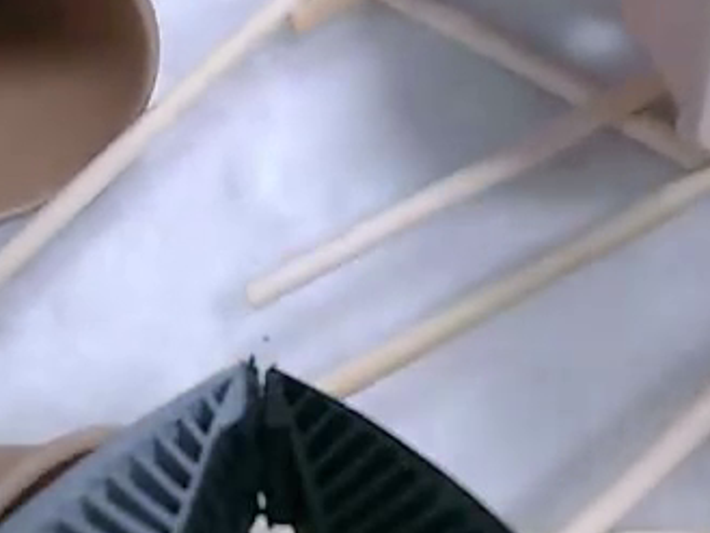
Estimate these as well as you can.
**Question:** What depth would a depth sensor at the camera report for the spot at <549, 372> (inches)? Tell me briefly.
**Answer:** The spot at <549, 372> has a depth from the camera of 6.7 in.

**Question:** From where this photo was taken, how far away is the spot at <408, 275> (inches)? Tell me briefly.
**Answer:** The range from the camera to the spot at <408, 275> is 7.1 in.

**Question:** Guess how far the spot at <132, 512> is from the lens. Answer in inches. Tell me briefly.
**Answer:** The z-distance from the camera to the spot at <132, 512> is 4.0 in.

